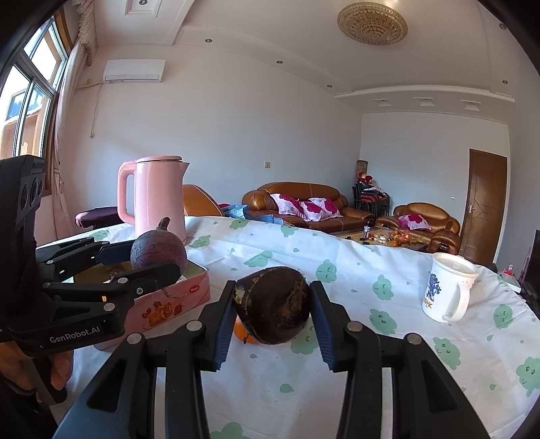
> What's the 3D distance the dark brown fruit at (275,304) to the point at (161,125)?
2.69 m.
> In this picture, how far from the camera is the dark brown fruit at (275,304)?
0.10 m.
> Give the depth of the point at (298,206) relative to the camera.
2.67 m.
> Say which is nearer to the lens: the point at (340,72) or the point at (161,125).
The point at (161,125).
